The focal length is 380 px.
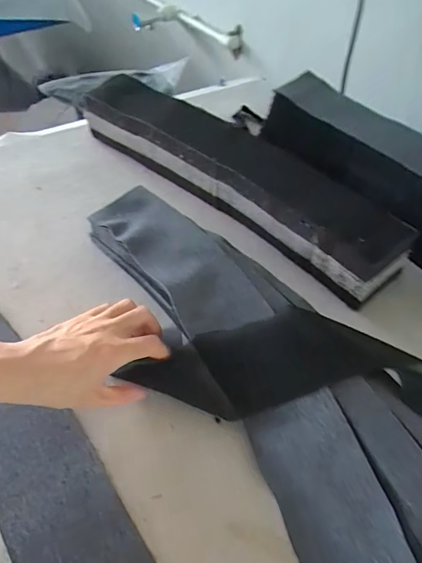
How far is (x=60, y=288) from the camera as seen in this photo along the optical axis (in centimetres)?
46.0

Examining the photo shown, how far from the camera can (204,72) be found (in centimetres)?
100.6

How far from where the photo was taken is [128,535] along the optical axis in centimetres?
31.4

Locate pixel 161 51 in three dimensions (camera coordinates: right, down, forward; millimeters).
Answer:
(-151, -700, 1168)

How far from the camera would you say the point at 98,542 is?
1.015ft

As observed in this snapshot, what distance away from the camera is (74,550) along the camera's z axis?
304 millimetres

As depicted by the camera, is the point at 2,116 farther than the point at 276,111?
Yes

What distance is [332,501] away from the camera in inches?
12.31

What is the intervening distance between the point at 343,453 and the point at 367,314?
0.192m

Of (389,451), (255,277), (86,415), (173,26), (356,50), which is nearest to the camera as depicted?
(389,451)

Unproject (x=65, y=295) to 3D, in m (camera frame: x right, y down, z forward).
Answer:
(-0.173, 0.016, 0.459)

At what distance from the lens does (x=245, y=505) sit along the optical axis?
329 mm

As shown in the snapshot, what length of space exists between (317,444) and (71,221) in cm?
40.3

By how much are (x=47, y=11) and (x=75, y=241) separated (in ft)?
3.433

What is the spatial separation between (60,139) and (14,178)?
11.5 centimetres

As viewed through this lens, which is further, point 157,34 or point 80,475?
point 157,34

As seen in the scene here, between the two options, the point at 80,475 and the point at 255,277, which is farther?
the point at 255,277

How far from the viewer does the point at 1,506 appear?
0.315m

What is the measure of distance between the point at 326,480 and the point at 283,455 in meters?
0.039

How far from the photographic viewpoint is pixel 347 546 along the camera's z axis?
0.300 meters

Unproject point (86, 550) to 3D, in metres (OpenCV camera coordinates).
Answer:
(-0.099, 0.213, 0.305)

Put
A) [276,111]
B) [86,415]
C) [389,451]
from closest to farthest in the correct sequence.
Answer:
[389,451] < [86,415] < [276,111]

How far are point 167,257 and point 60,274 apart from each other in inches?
5.60
